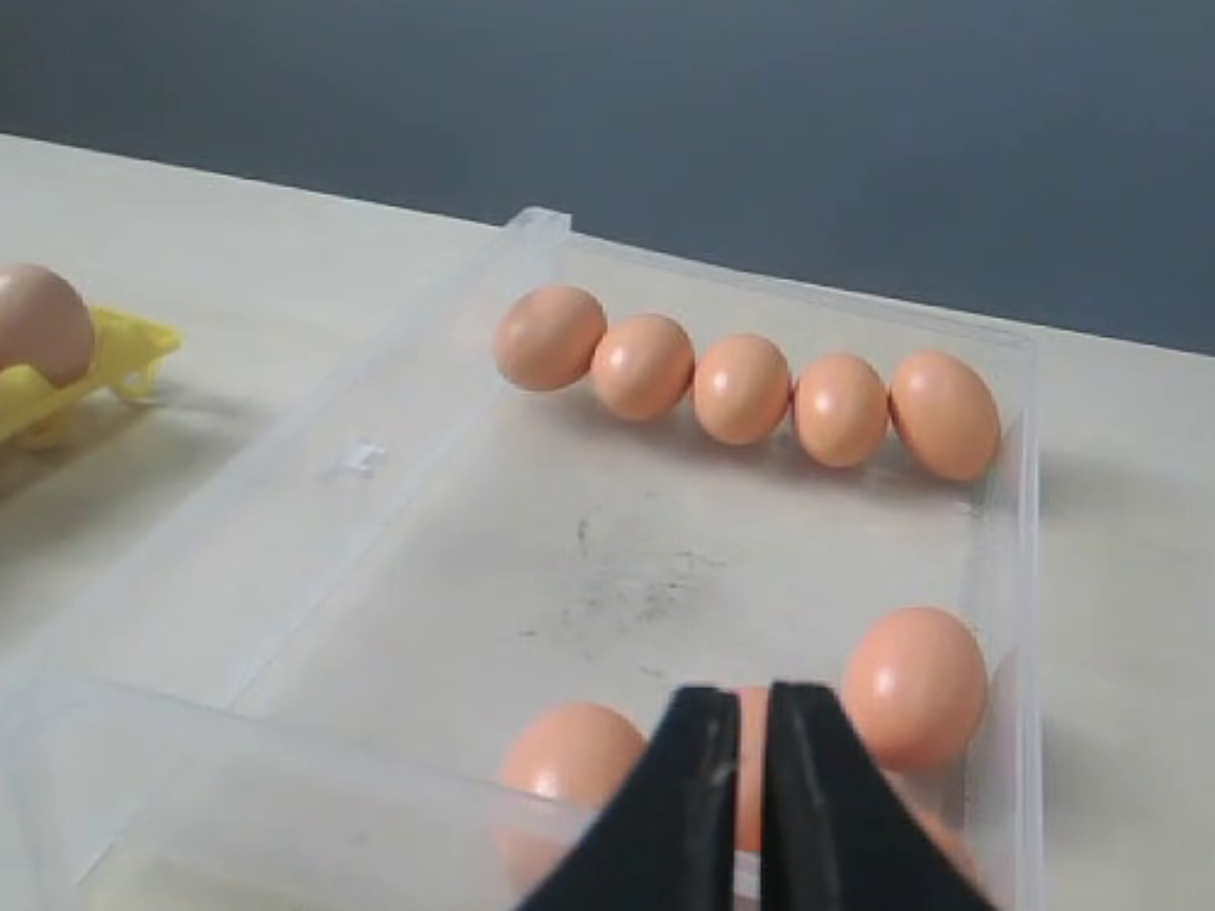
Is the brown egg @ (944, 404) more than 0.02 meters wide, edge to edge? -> yes
